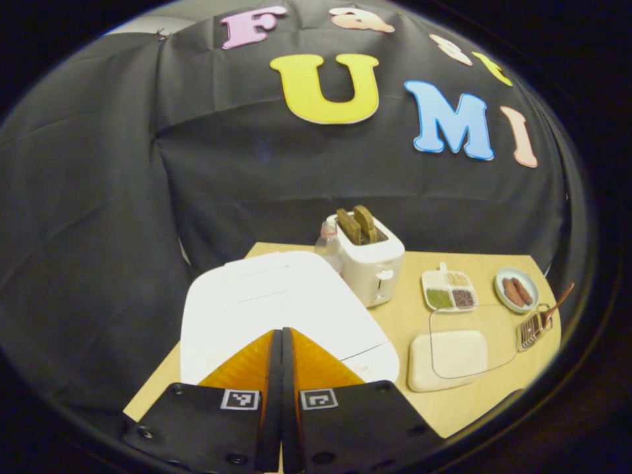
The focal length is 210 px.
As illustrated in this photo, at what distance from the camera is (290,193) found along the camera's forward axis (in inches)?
28.42

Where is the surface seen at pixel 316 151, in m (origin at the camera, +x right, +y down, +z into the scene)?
(0.010, -0.316, 0.638)

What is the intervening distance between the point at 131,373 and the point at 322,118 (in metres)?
1.355

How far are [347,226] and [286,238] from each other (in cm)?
38.0

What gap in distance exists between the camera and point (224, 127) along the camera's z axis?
1.953 ft

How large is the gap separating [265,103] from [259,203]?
0.420 metres

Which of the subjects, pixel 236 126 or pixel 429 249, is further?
pixel 429 249

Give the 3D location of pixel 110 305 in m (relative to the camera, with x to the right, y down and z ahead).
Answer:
(-0.710, 0.282, 0.430)

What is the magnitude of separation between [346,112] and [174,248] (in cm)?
90.8

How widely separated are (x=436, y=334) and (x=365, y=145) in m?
0.630

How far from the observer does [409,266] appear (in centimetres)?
60.9

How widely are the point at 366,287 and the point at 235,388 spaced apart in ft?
1.308

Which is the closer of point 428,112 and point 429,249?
point 428,112

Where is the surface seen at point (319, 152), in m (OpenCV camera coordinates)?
(0.021, -0.313, 0.639)

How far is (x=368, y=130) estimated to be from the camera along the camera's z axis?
0.580 m

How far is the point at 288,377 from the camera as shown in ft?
0.267

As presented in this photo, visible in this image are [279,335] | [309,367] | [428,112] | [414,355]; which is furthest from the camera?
[428,112]

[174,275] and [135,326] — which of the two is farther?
[174,275]

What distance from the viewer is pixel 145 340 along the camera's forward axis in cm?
56.0

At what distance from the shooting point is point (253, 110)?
22.15 inches

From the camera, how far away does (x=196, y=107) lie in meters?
0.544

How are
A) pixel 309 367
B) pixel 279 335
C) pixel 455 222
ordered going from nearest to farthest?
pixel 309 367 < pixel 279 335 < pixel 455 222

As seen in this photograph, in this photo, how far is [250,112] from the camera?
1.854ft
